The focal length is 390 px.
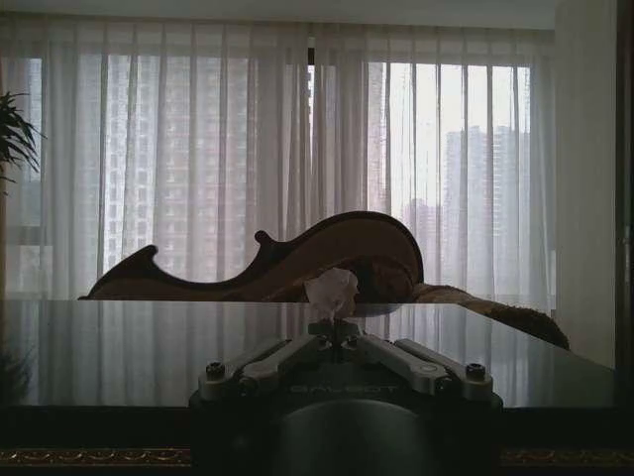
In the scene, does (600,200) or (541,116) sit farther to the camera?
(541,116)

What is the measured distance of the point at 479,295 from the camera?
2.527m

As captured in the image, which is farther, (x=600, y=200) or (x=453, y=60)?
(x=453, y=60)

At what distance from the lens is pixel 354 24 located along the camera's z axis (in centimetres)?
256.3

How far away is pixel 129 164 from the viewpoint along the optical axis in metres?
2.466

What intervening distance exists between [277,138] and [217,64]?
61.8 centimetres

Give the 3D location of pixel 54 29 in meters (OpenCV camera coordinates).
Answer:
(-1.656, -1.356, 2.459)

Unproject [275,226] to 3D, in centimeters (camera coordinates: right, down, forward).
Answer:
(-24.0, -9.0, 250.4)

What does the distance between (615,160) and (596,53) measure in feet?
1.764

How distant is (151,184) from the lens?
2470 mm

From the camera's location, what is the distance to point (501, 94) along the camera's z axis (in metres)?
2.578

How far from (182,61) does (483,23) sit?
1899 mm

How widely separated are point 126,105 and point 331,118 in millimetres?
1326

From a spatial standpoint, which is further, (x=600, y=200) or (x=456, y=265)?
(x=456, y=265)

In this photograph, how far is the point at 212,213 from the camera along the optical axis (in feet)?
8.150

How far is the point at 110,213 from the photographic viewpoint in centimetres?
245.6

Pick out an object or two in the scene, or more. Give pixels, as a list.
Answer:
- wad (333, 290)
- tabletop (119, 348)

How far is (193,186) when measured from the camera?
2.481 m
